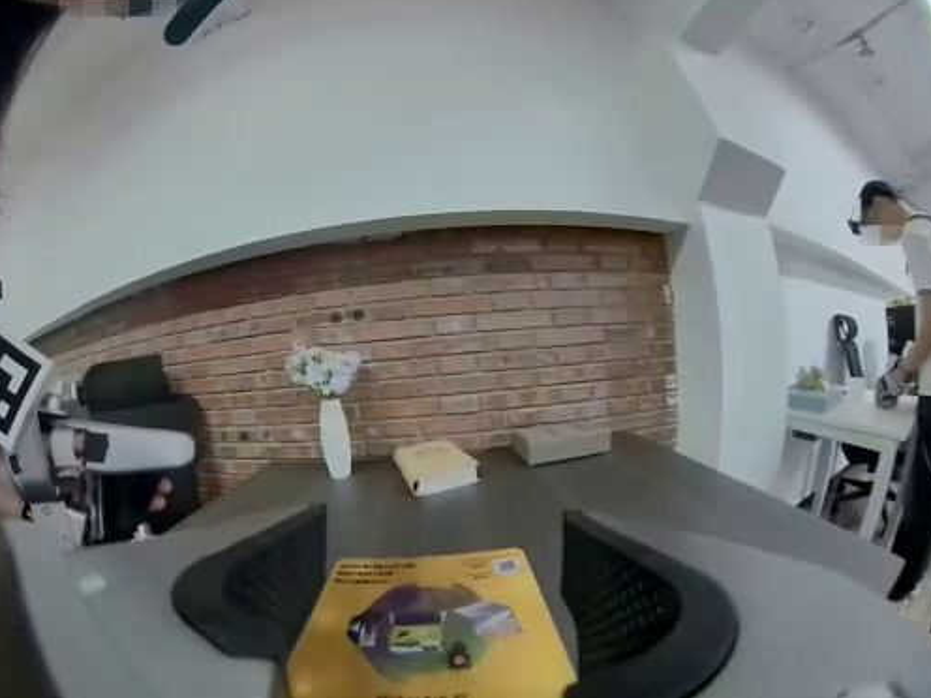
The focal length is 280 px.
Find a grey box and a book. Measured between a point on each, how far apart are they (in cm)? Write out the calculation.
Grey box: pixel (554, 441), depth ~ 66.6 cm
Book: pixel (434, 466), depth ~ 63.8 cm
Difference across the image ~ 30.4 cm
Depth difference = 66.6 - 63.8 = 2.8 cm
Straight-line distance = sqrt(difference across the image**2 + depth difference**2) = sqrt(30.4**2 + 2.8**2) = 30.5 cm
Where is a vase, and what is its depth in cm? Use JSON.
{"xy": [333, 428], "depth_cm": 69.3}
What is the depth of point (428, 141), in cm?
63.2
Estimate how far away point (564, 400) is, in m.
0.818
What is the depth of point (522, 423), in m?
0.824
